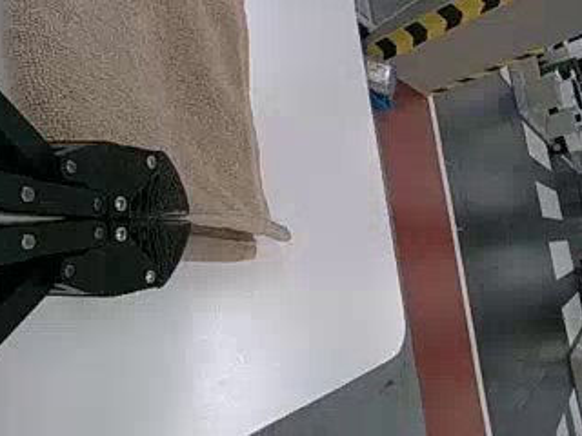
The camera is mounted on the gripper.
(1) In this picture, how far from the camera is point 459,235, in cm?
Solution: approximately 289.1 cm
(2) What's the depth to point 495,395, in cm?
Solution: approximately 283.9 cm
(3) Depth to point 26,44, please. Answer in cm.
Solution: approximately 21.0 cm
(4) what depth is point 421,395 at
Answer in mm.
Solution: approximately 2023 mm
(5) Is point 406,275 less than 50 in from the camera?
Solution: no
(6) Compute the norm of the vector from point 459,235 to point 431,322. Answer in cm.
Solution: approximately 89.0 cm
